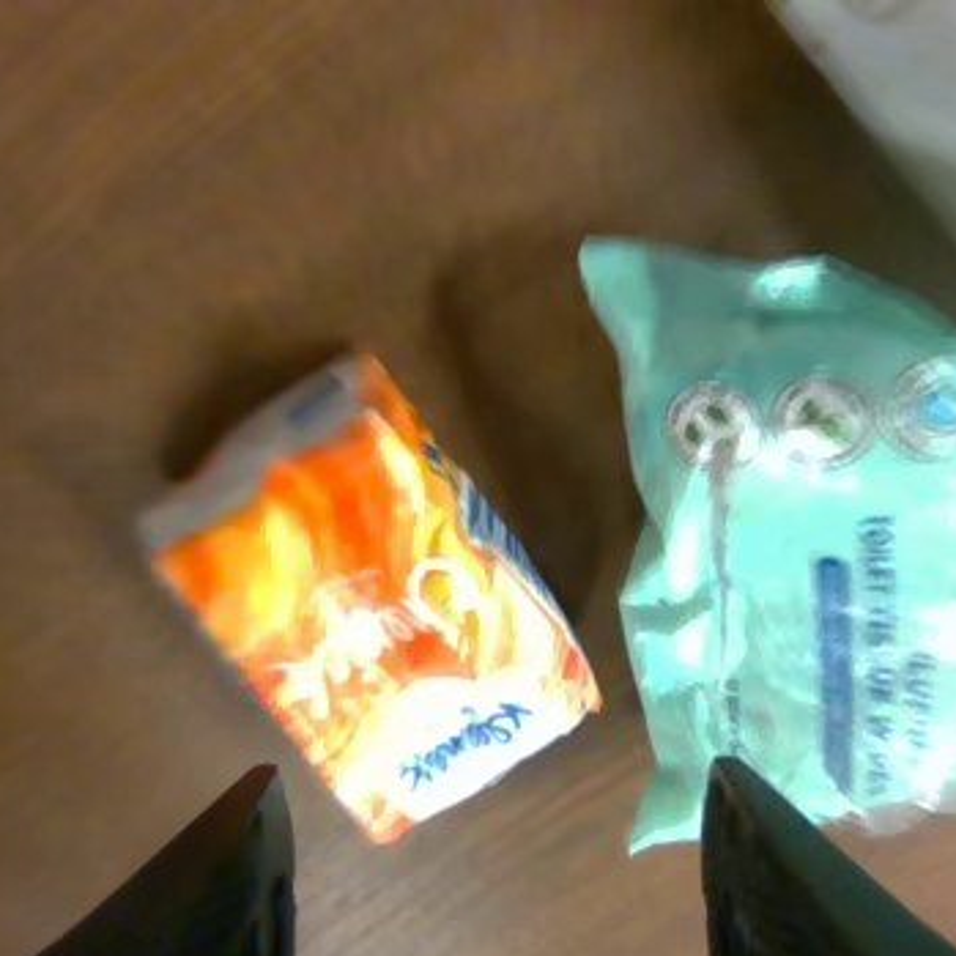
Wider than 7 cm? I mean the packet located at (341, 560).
no
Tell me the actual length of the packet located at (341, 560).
approx. 8 cm
